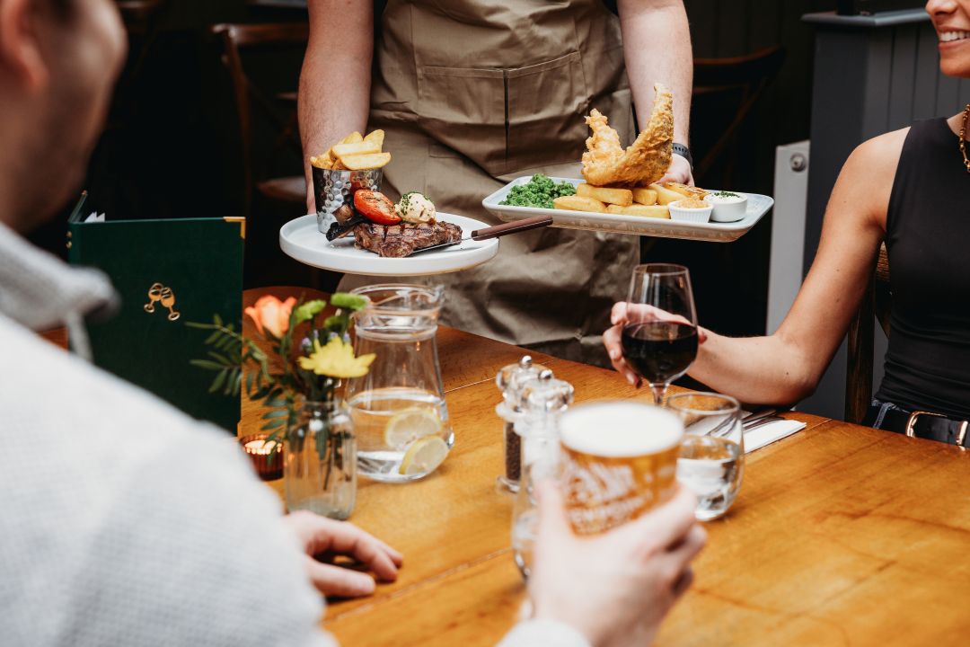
What is the length of the round white plate at its widest or tallest, whichever is longer in metres? Reply in plain English.
Around 0.27 metres, longest side.
Of the steak knife and the green menu, which has the smaller depth? Reply in plain English.
The green menu is in front.
How long is the rectangular white platter in reality in metres? Reply in plain English.
0.36 metres, roughly.
Please work out how wide the green menu is. (in metres) Reply in plain English.
Maybe 0.22 metres.
Give me the width of the glass water jug, please. (in metres) Reply in plain English.
Best guess: 0.10 metres.
